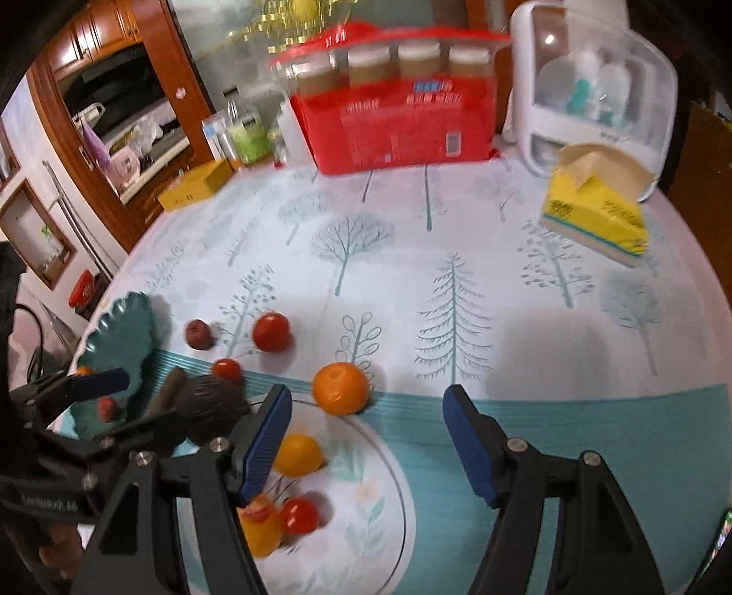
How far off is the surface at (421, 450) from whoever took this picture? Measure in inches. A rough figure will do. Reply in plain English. In this image, the depth of the surface at (421, 450) is roughly 7 in.
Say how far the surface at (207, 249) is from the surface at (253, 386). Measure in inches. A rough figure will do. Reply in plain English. The direct distance between the surface at (207, 249) and the surface at (253, 386) works out to 10 in.
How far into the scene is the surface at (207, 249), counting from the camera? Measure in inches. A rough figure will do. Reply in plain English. The range from the camera to the surface at (207, 249) is 14 in.
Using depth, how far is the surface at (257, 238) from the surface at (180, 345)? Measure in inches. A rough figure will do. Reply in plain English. The distance of the surface at (257, 238) from the surface at (180, 345) is about 7 in.
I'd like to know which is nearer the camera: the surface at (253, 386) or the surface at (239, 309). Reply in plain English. Of the surface at (253, 386) and the surface at (239, 309), the camera is closer to the surface at (253, 386).
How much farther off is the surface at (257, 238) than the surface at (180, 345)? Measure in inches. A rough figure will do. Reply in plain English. From the camera, the surface at (257, 238) is more distant than the surface at (180, 345) by 3 in.
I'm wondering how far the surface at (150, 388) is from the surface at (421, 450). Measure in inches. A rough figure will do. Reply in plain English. The Euclidean distance from the surface at (421, 450) to the surface at (150, 388) measures 12 in.
